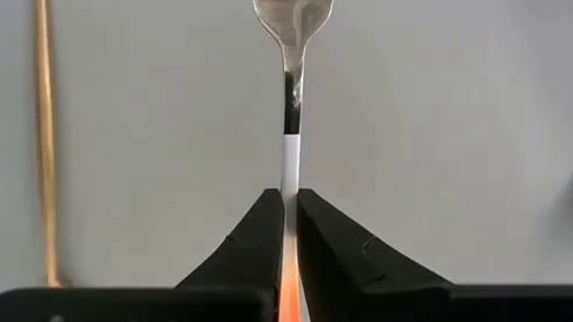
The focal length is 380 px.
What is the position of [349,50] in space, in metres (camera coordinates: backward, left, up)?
(-0.193, -0.031, 0.056)

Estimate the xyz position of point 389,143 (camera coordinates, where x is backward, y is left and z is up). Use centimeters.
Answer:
(-20.0, -5.2, 0.9)

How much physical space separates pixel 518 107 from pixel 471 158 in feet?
0.118

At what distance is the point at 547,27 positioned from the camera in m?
0.202

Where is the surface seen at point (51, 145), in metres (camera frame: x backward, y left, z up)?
(-0.182, 0.116, 0.007)

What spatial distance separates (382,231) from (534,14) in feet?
0.445

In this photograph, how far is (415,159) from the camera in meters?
0.202

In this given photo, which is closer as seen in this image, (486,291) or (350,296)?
(486,291)

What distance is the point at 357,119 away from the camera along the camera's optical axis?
197mm

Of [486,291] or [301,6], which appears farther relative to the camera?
[301,6]

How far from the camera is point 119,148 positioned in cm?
18.6

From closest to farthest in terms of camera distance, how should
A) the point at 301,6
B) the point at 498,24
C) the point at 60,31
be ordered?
the point at 301,6 < the point at 60,31 < the point at 498,24

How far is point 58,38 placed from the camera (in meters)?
0.178

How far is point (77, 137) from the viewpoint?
183 mm

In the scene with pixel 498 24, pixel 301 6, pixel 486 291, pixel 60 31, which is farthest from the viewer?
pixel 498 24

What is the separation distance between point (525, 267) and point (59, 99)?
0.837 feet

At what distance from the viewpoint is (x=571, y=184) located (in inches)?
8.28

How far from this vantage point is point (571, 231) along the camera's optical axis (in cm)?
21.2

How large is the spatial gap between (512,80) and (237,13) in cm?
14.5

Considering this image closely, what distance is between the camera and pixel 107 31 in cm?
18.0

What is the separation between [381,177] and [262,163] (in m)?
0.062

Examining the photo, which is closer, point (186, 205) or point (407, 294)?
point (407, 294)

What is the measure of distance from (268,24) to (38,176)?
0.150 metres
